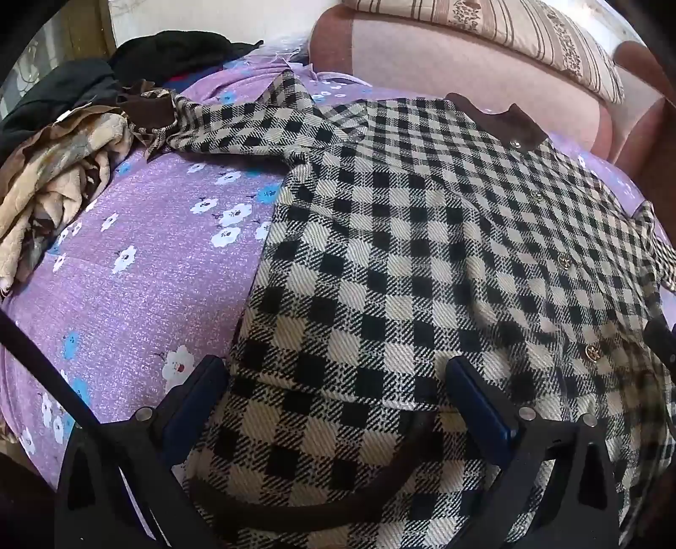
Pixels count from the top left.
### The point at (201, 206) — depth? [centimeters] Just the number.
18.6

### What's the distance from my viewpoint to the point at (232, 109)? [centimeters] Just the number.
20.4

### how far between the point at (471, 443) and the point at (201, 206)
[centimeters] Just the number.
23.6

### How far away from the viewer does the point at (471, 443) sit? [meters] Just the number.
0.086

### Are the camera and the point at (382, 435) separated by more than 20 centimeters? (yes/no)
no

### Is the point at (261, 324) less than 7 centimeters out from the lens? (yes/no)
no

